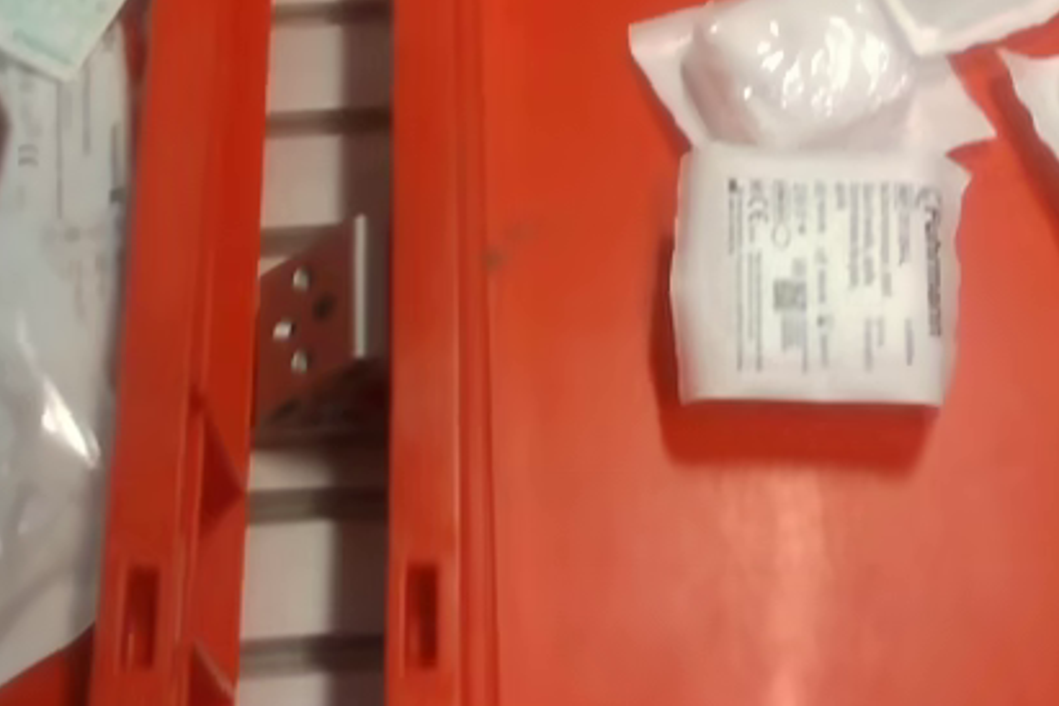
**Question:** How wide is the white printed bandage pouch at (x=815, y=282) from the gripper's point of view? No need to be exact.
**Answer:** 7 centimetres.

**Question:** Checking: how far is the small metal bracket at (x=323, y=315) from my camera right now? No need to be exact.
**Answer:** 40 centimetres.

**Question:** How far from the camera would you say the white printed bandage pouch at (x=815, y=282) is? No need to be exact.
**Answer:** 40 centimetres.

